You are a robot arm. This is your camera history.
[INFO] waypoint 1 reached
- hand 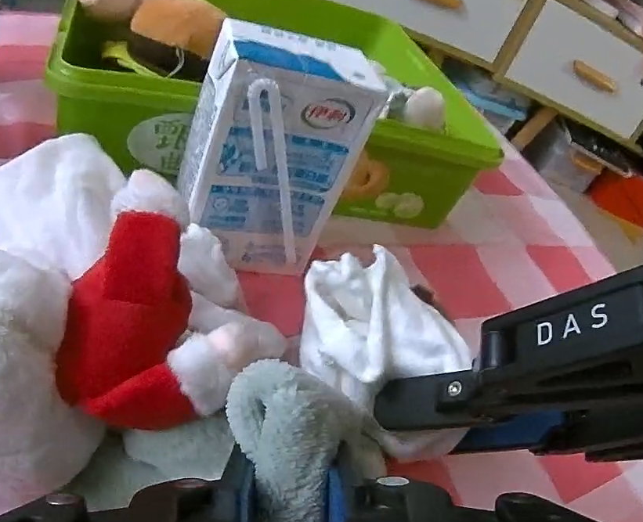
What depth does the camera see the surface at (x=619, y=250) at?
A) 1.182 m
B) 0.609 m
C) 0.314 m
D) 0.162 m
A) 1.182 m
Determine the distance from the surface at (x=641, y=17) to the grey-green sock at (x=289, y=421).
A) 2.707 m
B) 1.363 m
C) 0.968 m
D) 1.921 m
B) 1.363 m
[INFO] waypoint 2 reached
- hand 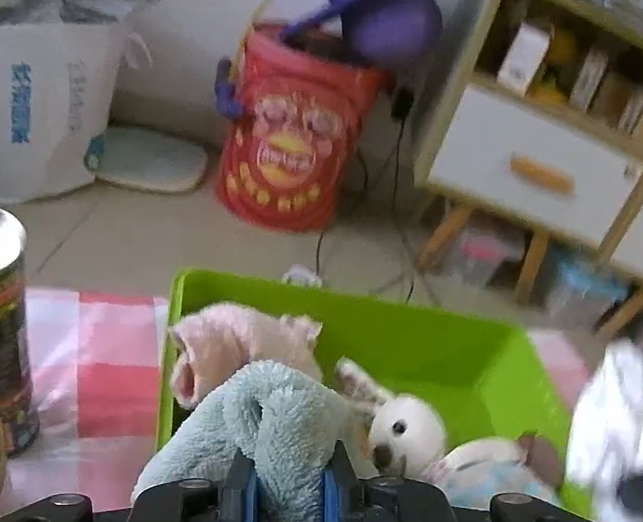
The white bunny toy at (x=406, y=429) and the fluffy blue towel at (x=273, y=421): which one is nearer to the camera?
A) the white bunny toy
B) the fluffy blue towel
B) the fluffy blue towel
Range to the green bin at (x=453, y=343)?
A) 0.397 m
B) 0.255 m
A) 0.397 m
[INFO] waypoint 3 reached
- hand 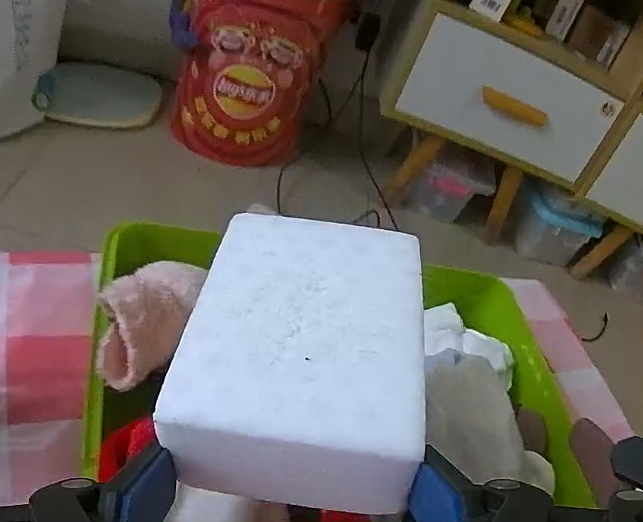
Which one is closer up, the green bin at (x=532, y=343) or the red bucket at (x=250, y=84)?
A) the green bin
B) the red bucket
A) the green bin
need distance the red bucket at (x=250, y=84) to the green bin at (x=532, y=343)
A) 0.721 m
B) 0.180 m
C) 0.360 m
A) 0.721 m
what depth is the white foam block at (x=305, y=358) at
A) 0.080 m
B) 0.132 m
B) 0.132 m
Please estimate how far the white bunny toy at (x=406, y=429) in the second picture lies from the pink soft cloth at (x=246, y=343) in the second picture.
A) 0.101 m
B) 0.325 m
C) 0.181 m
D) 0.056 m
A) 0.101 m
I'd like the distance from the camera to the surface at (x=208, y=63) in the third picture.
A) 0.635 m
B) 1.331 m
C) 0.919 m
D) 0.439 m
C) 0.919 m
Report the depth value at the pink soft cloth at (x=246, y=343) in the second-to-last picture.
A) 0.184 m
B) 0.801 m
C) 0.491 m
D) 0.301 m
D) 0.301 m
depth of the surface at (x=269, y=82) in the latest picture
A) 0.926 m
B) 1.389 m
A) 0.926 m
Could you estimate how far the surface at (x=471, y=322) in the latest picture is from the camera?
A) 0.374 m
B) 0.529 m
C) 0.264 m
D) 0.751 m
A) 0.374 m
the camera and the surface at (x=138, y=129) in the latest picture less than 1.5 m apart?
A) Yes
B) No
A) Yes
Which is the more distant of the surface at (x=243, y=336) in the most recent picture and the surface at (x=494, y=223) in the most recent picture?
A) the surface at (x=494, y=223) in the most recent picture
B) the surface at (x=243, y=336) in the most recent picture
A) the surface at (x=494, y=223) in the most recent picture
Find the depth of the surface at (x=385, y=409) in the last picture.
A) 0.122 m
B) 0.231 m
A) 0.122 m
